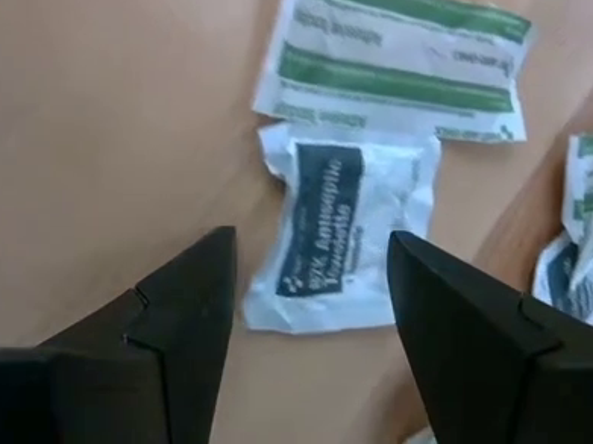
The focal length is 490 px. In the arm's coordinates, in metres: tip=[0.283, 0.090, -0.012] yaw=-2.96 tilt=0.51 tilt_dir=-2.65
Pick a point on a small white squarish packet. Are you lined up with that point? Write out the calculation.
Small white squarish packet: pixel (357, 173)
Going straight down, the gripper lands at: (317, 261)
Error right in the image ~ 0.001 m
Error up in the image ~ 0.022 m
Image right, in the arm's axes = (cos(yaw), sin(yaw)) = (cos(-2.96), sin(-2.96)) = (-0.984, -0.181)
Image up, in the arm's axes = (-sin(yaw), cos(yaw)) = (0.181, -0.984)
Move = error right * image right + error up * image up = 0.001 * (-0.984, -0.181) + 0.022 * (0.181, -0.984) = (0.003, -0.022) m
Goal = tip + move = (0.283, 0.090) + (0.003, -0.022) = (0.286, 0.068) m
Distance to move = sqrt(0.003**2 + (-0.022)**2) = 0.022 m
Lined up (within 0.02 m)? 0.022 >= 0.02, so no
